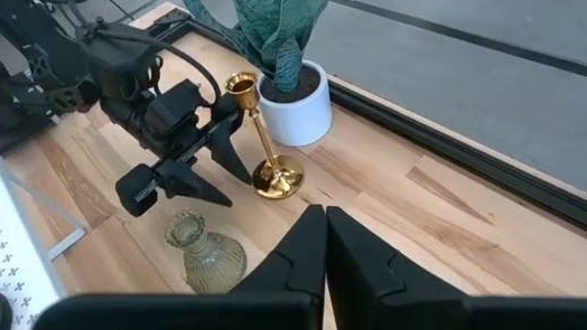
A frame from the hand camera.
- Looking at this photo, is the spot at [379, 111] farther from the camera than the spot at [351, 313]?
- yes
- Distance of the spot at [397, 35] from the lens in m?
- 2.1 m
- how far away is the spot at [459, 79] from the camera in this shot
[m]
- 1.8 m
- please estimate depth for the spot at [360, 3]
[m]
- 2.4 m
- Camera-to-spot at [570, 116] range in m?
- 1.5 m
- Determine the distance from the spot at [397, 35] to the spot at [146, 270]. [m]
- 2.0 m
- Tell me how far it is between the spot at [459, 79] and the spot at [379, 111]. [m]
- 1.5 m
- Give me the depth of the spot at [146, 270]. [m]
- 0.4 m
